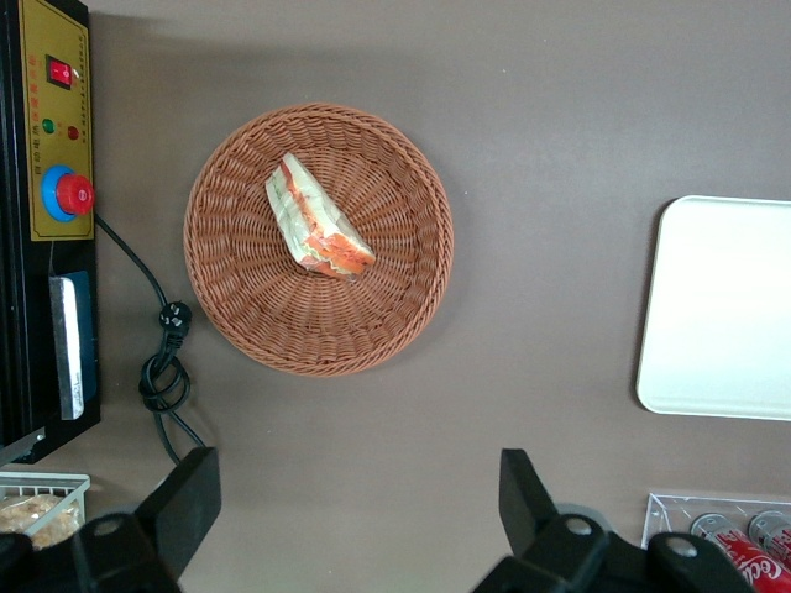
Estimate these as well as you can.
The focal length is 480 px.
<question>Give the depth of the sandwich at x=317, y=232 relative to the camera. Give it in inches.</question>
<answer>17.3 inches</answer>
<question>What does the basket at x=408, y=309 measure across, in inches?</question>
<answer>11.5 inches</answer>
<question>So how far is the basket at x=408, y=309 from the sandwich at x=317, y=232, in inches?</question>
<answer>6.1 inches</answer>
